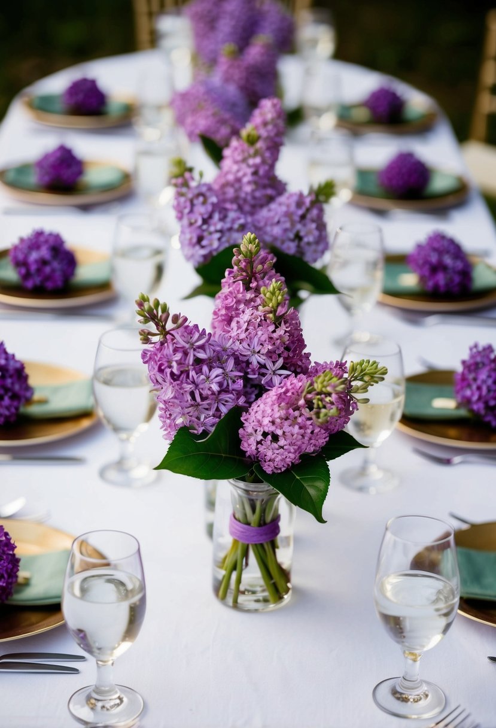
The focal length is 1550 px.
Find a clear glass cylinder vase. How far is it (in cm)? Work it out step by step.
Location: (252, 546)
Opposite edges: (249, 484), (255, 610)
Size in the image = √((255 - 249)² + (610 - 484)²) = 126 px
Physical size ≈ 14.4 cm
Distance from the camera = focal length × physical size / size in the image = 1550 × 14.4 / 126 = 177.1 cm
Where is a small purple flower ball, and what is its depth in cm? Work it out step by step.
Location: (478, 383)
Opposite edges: (476, 342), (483, 421)
Size in the image = √((483 - 476)² + (421 - 342)²) = 79 px
Physical size ≈ 11.0 cm
Distance from the camera = focal length × physical size / size in the image = 1550 × 11.0 / 79 = 215.8 cm
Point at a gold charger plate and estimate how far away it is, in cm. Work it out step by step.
Location: (81, 118)
Opposite edges: (26, 110), (132, 115)
Size in the image = √((132 - 26)² + (115 - 110)²) = 106 px
Physical size ≈ 23.8 cm
Distance from the camera = focal length × physical size / size in the image = 1550 × 23.8 / 106 = 348.0 cm
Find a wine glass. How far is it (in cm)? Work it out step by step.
Location: (415, 606)
Opposite edges: (409, 716), (421, 515)
Size in the image = √((421 - 409)² + (716 - 515)²) = 201 px
Physical size ≈ 21.0 cm
Distance from the camera = focal length × physical size / size in the image = 1550 × 21.0 / 201 = 161.9 cm
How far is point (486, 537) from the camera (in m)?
1.875
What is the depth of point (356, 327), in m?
2.450
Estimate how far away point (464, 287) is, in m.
2.573
